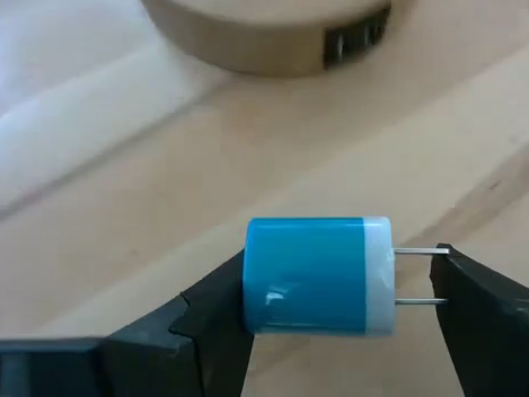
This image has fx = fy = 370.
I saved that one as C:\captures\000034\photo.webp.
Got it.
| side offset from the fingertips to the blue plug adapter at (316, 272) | left by 0.9 centimeters |
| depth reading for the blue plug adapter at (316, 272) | 8.0 centimeters |
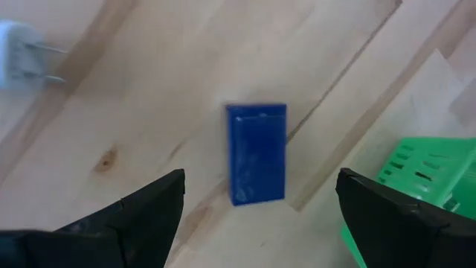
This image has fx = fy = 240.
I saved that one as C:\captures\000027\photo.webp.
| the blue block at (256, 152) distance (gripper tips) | 3.3 centimeters |
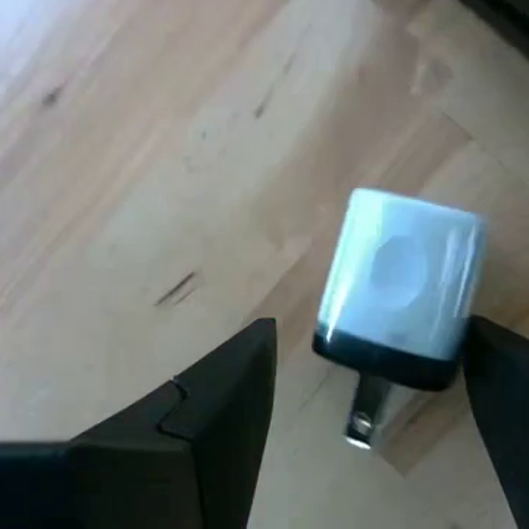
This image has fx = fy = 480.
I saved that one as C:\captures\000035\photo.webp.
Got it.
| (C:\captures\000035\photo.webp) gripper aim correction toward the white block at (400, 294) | right by 0.2 centimeters, then up by 1.8 centimeters |
